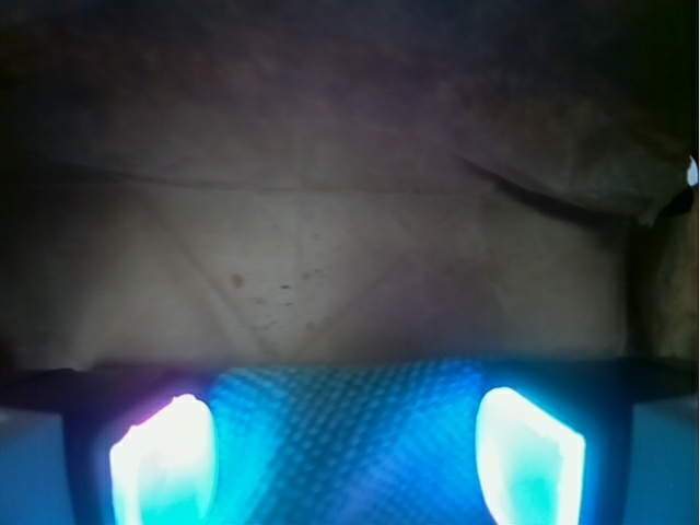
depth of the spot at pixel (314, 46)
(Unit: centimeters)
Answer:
7.8 cm.
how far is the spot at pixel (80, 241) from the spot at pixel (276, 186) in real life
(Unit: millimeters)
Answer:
48 mm.
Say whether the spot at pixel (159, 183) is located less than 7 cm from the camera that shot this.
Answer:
Nope.
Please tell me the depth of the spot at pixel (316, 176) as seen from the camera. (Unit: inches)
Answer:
3.4 in.
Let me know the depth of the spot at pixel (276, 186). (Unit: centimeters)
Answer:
8.6 cm.
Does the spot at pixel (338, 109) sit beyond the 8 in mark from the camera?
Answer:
Nope.
